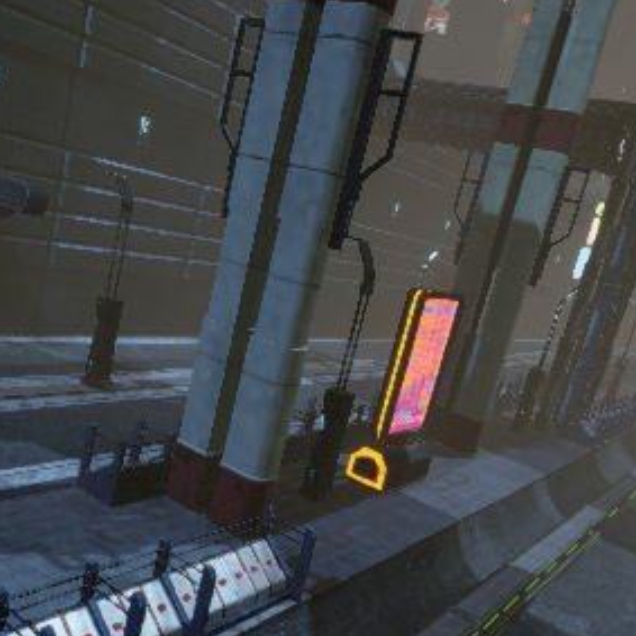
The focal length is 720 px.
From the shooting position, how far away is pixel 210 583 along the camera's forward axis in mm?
8935

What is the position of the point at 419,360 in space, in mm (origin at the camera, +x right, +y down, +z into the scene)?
(5221, 2368, 37378)

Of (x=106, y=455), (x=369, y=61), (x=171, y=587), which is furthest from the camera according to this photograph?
(x=106, y=455)

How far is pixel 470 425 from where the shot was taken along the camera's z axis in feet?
70.6

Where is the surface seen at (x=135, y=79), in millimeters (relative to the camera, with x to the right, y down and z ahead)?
(-5819, -7444, 23791)

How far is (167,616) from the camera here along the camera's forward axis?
914 cm

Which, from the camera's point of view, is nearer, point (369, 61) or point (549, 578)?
point (369, 61)

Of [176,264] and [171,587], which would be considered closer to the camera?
[171,587]

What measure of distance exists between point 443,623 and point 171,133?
1936cm

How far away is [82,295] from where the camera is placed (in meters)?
24.4

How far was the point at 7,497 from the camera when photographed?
12214mm

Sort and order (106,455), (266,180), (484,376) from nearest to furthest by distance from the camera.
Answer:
(266,180) < (106,455) < (484,376)

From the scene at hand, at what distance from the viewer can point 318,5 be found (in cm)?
1231

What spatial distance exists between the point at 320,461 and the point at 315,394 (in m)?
9.75

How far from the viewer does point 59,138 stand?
2235cm

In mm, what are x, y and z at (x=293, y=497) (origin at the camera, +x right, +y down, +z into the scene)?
(-553, 3947, 15277)

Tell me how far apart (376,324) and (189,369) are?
19011 mm

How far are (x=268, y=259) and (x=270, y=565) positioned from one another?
5371mm

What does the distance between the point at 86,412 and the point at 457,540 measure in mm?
9393

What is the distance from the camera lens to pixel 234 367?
13.1 m

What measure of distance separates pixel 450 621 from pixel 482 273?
11714mm

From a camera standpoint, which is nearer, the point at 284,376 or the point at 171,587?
the point at 171,587

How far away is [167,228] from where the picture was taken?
87.1ft
